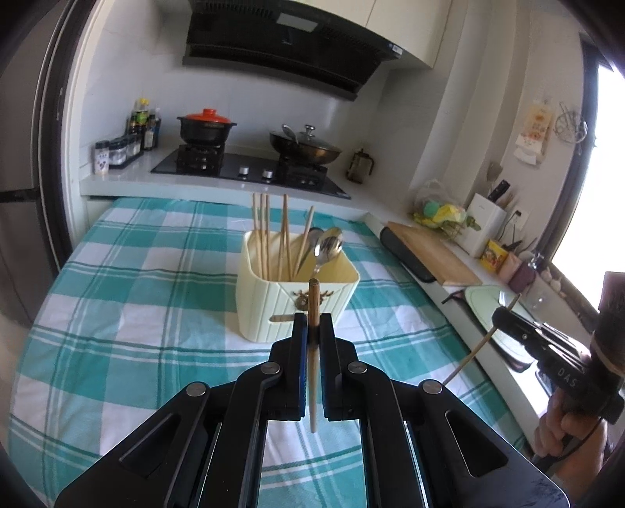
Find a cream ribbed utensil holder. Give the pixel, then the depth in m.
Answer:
(274, 308), 0.309 m

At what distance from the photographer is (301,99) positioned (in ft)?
3.433

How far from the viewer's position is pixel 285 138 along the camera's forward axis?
0.823 meters

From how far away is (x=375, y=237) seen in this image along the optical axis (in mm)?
828

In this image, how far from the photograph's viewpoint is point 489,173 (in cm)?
81.9

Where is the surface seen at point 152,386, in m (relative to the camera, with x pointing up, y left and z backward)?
(-0.162, 0.201, -0.226)

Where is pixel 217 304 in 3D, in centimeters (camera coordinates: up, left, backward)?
(-7.8, 15.7, -38.2)

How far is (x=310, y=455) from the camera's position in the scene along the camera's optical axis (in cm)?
21.9

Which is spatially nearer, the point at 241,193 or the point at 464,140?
the point at 241,193

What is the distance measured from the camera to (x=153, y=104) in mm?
812

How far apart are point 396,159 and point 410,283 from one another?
0.687 m

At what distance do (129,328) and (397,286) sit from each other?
1.937 ft

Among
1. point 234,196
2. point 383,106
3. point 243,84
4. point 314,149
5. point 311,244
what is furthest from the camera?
point 383,106

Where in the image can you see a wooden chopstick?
(313, 351)

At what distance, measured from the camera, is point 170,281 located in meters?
0.385

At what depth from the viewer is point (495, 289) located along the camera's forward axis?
23.94 inches

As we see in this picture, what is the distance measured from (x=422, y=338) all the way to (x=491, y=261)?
2.101 feet

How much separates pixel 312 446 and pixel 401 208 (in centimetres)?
99.7

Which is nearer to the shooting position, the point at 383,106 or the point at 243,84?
the point at 243,84
